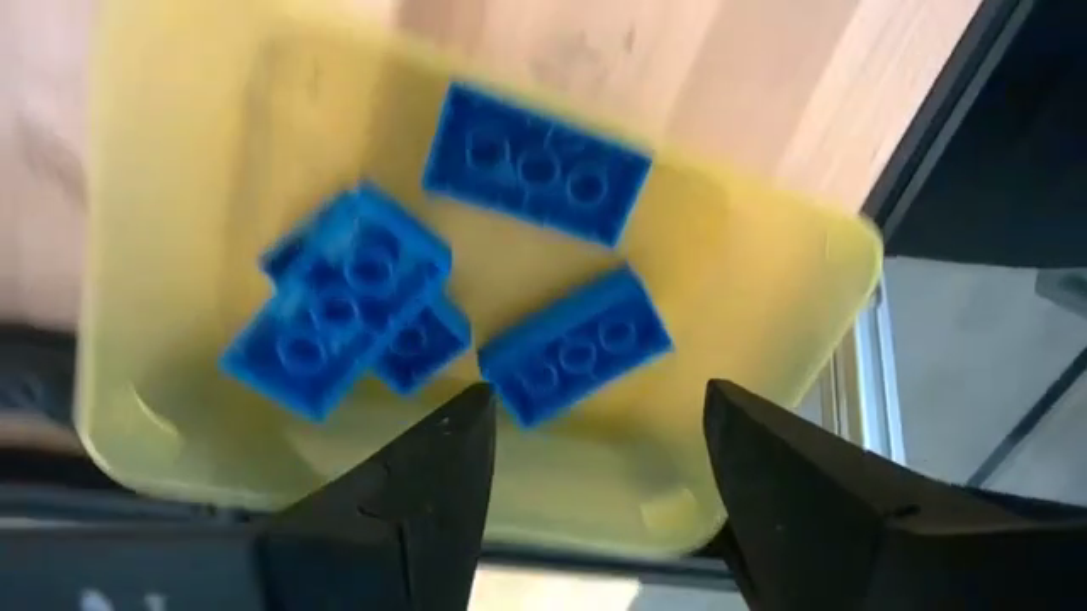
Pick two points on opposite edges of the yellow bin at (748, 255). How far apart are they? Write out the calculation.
True size ≈ 23.5 cm
Opposite edges: (93, 230), (845, 330)
Size in the image = √((845 − 93)² + (330 − 230)²) = 759 px
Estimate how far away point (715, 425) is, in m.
0.10
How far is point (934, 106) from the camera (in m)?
0.21
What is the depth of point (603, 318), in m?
0.19
